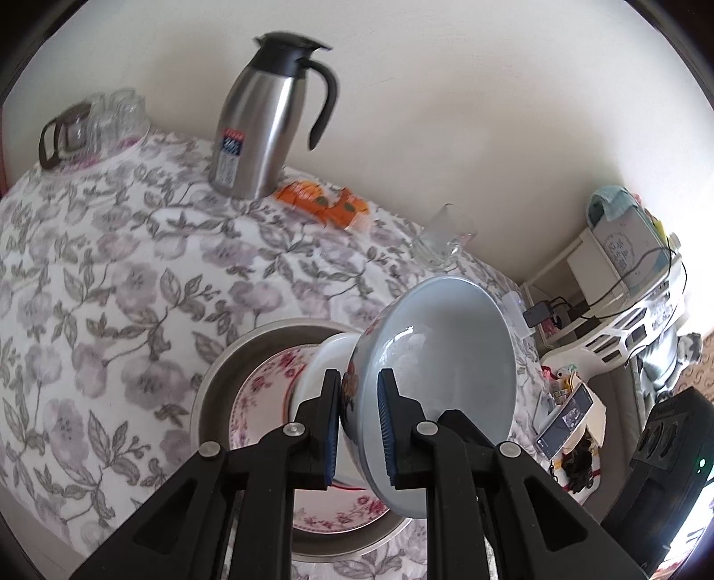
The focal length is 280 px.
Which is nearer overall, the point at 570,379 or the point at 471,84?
the point at 471,84

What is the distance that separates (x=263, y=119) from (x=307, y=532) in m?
0.47

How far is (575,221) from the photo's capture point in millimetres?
542

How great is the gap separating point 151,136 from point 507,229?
0.88 meters

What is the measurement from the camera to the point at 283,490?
0.05m

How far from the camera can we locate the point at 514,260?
68.3 cm

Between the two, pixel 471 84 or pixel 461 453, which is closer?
pixel 461 453

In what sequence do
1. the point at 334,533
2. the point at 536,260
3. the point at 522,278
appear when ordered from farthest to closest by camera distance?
the point at 522,278 → the point at 536,260 → the point at 334,533

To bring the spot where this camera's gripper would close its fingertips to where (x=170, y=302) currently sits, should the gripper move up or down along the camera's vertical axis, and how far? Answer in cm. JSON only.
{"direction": "up", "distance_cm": 3.9}

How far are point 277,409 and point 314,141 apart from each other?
343mm

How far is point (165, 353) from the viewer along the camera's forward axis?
235mm

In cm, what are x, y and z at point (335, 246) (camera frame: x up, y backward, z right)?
(9.1, -40.9, -3.1)

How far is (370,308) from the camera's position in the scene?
39.4 cm

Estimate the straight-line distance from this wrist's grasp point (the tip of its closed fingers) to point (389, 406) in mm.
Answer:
41

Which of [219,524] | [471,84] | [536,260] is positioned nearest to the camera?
[219,524]

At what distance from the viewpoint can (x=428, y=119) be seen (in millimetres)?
425

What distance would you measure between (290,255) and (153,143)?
1.353ft

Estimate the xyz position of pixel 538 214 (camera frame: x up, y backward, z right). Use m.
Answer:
(0.235, -0.557, 0.465)

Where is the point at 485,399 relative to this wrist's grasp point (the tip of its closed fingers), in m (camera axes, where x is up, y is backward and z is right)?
(-0.022, -0.018, 0.080)

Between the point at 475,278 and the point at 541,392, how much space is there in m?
0.31

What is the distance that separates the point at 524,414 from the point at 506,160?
1.723 ft

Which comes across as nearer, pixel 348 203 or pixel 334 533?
pixel 334 533

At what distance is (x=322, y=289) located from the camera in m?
0.37

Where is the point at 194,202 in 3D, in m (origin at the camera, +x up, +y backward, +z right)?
(0.161, -0.348, -0.250)

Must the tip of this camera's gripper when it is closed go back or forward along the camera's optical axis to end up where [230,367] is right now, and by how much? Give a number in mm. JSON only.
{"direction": "forward", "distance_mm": 82}

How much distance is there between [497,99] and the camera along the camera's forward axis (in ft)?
1.19

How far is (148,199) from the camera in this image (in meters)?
0.31
